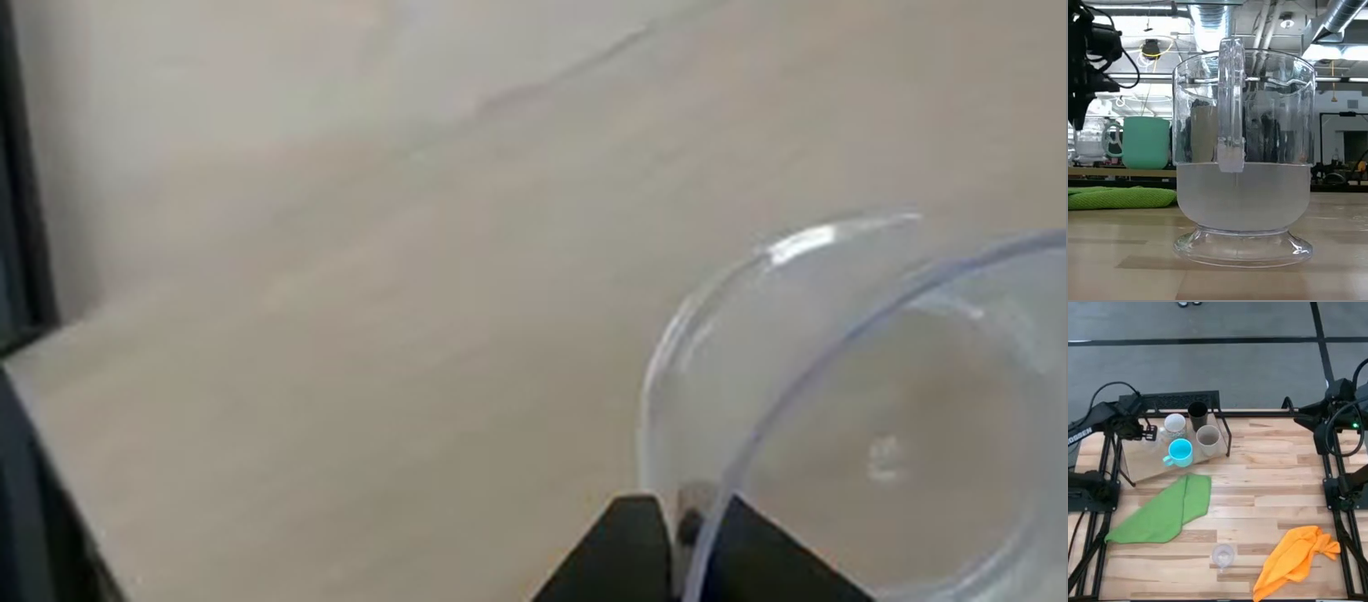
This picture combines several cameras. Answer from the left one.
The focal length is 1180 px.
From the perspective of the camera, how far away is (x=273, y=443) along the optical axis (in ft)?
0.638

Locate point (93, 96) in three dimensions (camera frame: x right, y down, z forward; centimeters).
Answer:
(-8.8, -4.1, 23.7)

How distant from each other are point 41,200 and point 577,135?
0.114 m

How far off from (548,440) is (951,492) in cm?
6.4

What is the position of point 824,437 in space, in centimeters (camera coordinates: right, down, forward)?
(4.5, 2.1, 17.9)

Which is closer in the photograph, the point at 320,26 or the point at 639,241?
the point at 639,241

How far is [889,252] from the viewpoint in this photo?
7.49 inches

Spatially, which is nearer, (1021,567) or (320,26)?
(1021,567)

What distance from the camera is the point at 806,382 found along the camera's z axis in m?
0.178

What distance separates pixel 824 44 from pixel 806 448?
0.065m

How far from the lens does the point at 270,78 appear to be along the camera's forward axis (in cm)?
23.7

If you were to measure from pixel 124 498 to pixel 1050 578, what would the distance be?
147mm

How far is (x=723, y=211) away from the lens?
0.192 meters

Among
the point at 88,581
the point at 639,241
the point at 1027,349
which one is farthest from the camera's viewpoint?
the point at 88,581

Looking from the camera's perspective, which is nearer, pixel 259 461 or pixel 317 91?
pixel 259 461

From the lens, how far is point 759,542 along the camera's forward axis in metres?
0.092

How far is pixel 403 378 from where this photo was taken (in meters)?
0.194

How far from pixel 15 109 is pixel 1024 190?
0.617ft

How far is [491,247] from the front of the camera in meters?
0.193

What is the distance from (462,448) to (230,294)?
45mm

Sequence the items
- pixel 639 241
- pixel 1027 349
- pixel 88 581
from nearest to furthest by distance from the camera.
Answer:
pixel 1027 349 < pixel 639 241 < pixel 88 581

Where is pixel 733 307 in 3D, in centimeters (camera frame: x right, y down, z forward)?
(3.3, 0.1, 19.2)

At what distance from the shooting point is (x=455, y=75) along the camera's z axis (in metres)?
0.236
